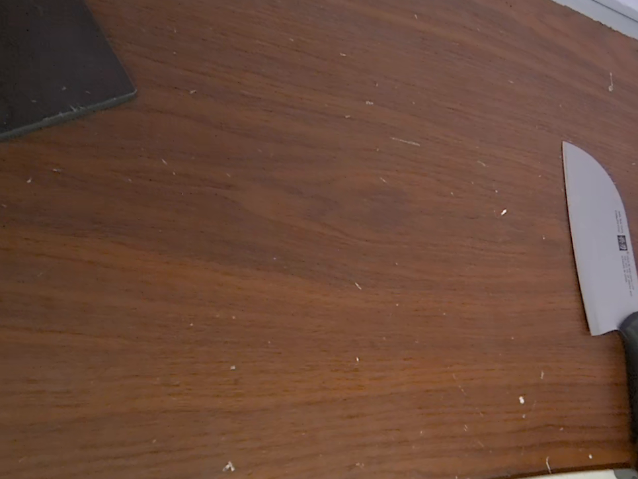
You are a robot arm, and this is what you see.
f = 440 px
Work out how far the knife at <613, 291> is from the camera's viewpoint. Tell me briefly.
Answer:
The depth at the knife at <613, 291> is 33.9 cm.
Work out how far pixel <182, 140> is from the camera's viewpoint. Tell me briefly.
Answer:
The depth at pixel <182, 140> is 26.6 cm.
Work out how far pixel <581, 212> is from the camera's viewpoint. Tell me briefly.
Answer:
The depth at pixel <581, 212> is 35.1 cm.
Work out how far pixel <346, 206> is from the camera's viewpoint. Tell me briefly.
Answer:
The depth at pixel <346, 206> is 28.6 cm.
